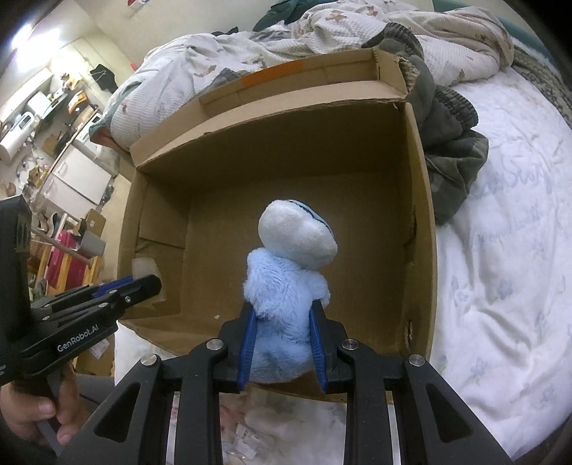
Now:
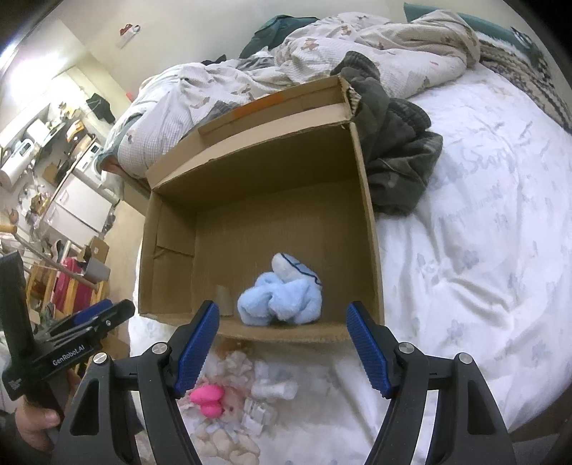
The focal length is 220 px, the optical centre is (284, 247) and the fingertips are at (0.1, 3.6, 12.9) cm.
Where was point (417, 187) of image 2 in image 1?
[460, 195]
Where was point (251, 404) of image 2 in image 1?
[244, 430]
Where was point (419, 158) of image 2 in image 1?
[468, 161]
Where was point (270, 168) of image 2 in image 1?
[285, 148]
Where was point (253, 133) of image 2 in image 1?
[264, 104]
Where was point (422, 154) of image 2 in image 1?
[472, 157]
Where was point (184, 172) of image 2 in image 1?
[174, 147]
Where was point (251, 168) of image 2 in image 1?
[261, 146]
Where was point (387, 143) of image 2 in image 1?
[431, 136]
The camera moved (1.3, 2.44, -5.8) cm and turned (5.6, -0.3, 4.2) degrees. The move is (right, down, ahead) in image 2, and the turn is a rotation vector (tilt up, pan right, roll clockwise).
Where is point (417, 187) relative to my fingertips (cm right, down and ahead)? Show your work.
In image 1: (460, 195)
Lens distortion: too large to triangulate
Depth by eye ≈ 23.2 cm
Right of the camera ≈ 16.7 cm
Down from the camera ≈ -7.6 cm
Offset = (right, down, depth) - fingertips = (16.7, -7.6, 23.2) - (0.1, 3.6, 12.9) = (16.6, -11.2, 10.3) cm
Between the fingers? no
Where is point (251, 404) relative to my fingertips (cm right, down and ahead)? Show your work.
In image 1: (244, 430)
Lens distortion: too large to triangulate
Depth by eye ≈ 20.5 cm
Right of the camera ≈ -3.8 cm
Down from the camera ≈ 17.9 cm
Offset = (right, down, depth) - fingertips = (-3.8, 17.9, 20.5) - (0.1, 3.6, 12.9) = (-3.9, 14.3, 7.6) cm
Between the fingers? no
